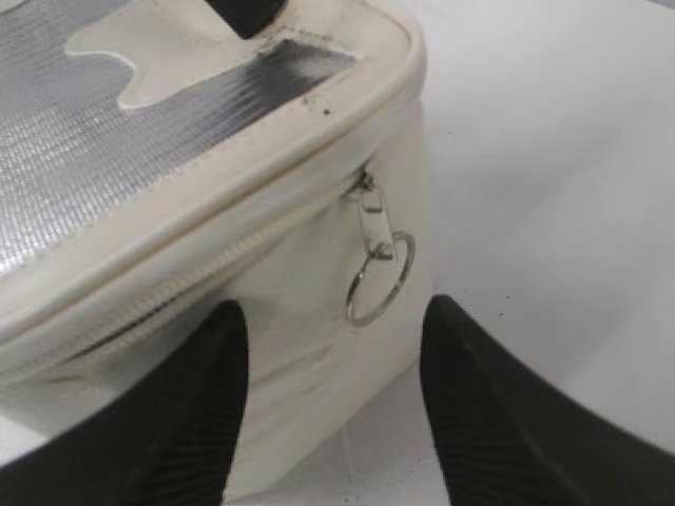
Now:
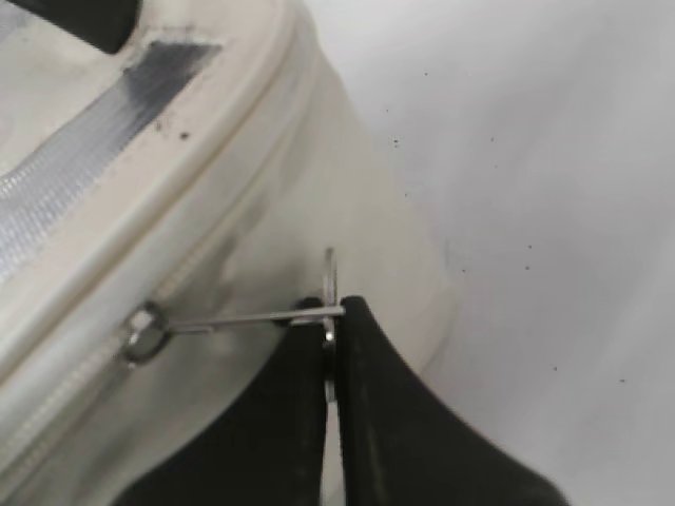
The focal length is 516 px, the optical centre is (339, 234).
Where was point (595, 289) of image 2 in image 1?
[559, 350]
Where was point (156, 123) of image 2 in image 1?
[303, 99]
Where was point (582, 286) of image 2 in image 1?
[549, 345]
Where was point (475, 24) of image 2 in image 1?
[505, 107]
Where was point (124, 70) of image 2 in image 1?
[258, 53]
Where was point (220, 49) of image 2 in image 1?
[355, 60]
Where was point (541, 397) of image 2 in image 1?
hidden
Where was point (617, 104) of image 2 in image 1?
[609, 205]
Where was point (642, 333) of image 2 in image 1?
[590, 395]
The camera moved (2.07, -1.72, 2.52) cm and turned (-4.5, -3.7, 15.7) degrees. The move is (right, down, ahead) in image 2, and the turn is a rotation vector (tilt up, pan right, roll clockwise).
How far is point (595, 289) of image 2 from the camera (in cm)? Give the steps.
Same point in image 1: (559, 350)
Lens distortion: small
Corrected for the turn = (559, 350) rotated by (4.5, 3.7, -15.7) degrees = (615, 242)
Disparity in y = 242 - 289 = -47 px
Pixels from centre = 242 - 234 = 8 px
Depth = (focal length * move down - pixels from centre * move ahead) / disparity = (516 * (-1.72) - 8 * 2.52) / (-47) = (-887.52 - 20.16) / (-47) = -907.68 / (-47) = 19.3 cm
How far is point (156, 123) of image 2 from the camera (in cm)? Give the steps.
Same point in image 1: (303, 99)
Lens distortion: small
Corrected for the turn = (303, 99) rotated by (4.5, 3.7, -15.7) degrees = (294, 67)
Disparity in x = 294 - 156 = 138 px
Pixels from centre = 294 - 339 = -45 px
Depth = (focal length * move right - pixels from centre * move ahead) / disparity = (516 * 2.07 - (-45) * 2.52) / 138 = (1068.12 - (-113.4)) / 138 = 1181.52 / 138 = 8.6 cm
